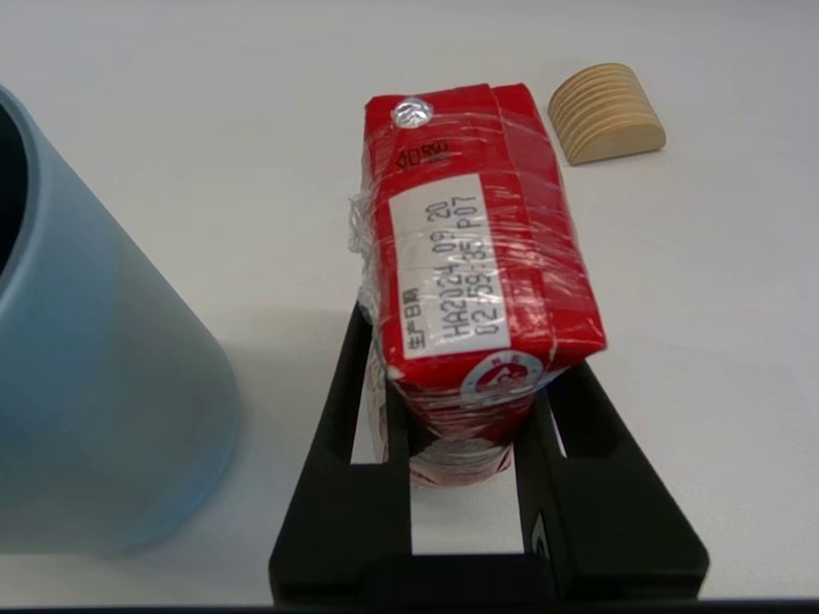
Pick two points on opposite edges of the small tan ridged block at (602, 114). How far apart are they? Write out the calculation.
Real span ≈ 3.7 cm
Edge pixels: (585, 68), (619, 158)
Span in the image = √((619 - 585)² + (158 - 68)²) = 96 px
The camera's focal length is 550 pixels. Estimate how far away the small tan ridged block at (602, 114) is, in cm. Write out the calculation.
Depth = focal length × real span / span in the image = 550 × 3.7 / 96 = 21.2 cm
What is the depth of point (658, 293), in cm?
18.7
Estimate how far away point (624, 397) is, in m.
0.17
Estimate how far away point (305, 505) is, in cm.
6.9
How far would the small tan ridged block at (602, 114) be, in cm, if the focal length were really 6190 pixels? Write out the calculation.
Depth = focal length × real span / span in the image = 6190 × 3.7 / 96 = 238.6 cm
